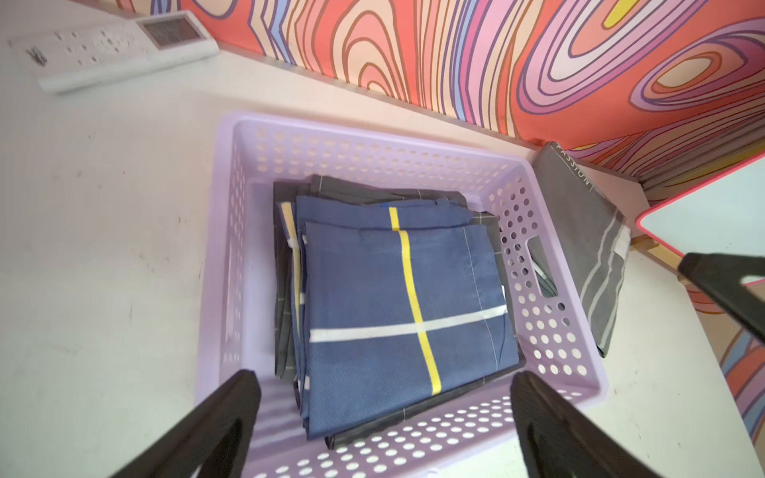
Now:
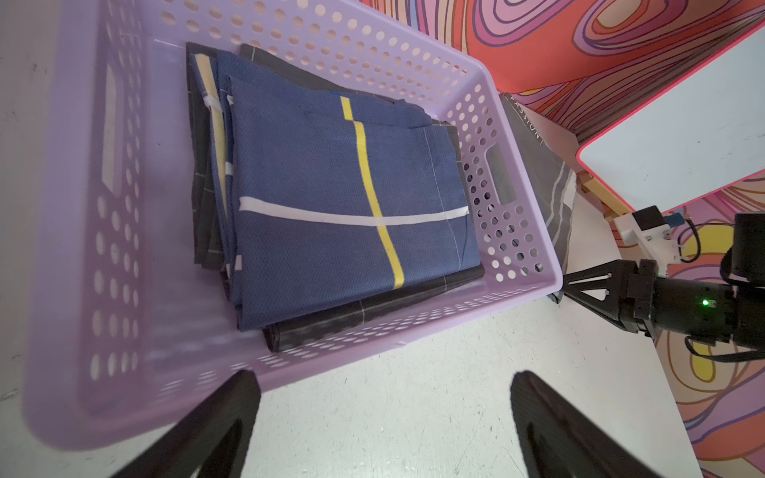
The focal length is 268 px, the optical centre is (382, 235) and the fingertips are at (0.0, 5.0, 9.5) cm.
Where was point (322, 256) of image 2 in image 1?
[370, 372]
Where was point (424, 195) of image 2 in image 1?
[462, 295]
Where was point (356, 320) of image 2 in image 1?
[398, 419]
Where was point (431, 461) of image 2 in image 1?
out of view
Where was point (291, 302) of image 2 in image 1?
[345, 417]
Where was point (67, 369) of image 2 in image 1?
out of view
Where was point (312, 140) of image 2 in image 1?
[365, 257]
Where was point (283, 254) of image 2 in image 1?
[340, 375]
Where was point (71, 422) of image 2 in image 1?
out of view
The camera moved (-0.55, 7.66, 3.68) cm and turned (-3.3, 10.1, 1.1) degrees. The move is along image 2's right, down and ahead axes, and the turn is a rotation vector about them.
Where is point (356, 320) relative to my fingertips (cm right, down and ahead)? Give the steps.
Match in image 1: (398, 419)
Lens distortion: small, but non-square pixels can throw off triangulation
Depth ≈ 20.5 cm
Right of the camera ≈ -2.0 cm
Down from the camera ≈ 6.1 cm
Offset = (right, down, depth) - fingertips = (-2.0, 6.1, 20.5) - (0.0, 5.0, 9.5) = (-2.0, 1.1, 11.0) cm
Is that point where the fingertips would close? no
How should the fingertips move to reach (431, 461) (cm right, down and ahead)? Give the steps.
Match in image 1: out of view, so can't triangulate
Depth ≈ 22.2 cm
Right of the camera ≈ 4.0 cm
Down from the camera ≈ 17.6 cm
Offset = (right, down, depth) - fingertips = (4.0, 17.6, 22.2) - (0.0, 5.0, 9.5) = (4.0, 12.6, 12.7) cm
Is that point where the fingertips would close? no
